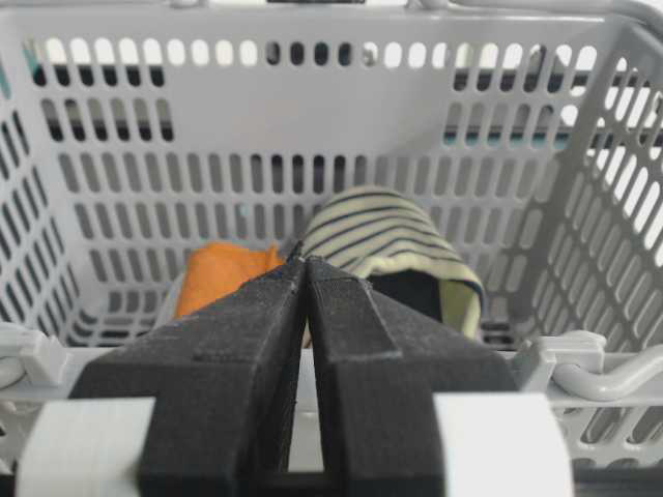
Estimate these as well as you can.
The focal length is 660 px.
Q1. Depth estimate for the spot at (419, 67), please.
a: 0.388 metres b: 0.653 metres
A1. a

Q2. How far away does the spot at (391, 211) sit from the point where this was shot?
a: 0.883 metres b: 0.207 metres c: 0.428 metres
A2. c

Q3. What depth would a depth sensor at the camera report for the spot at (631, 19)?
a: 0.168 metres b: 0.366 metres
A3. b

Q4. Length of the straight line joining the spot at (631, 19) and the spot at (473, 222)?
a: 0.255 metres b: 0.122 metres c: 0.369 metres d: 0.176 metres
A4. d

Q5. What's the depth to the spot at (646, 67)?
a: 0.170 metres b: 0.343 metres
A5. b

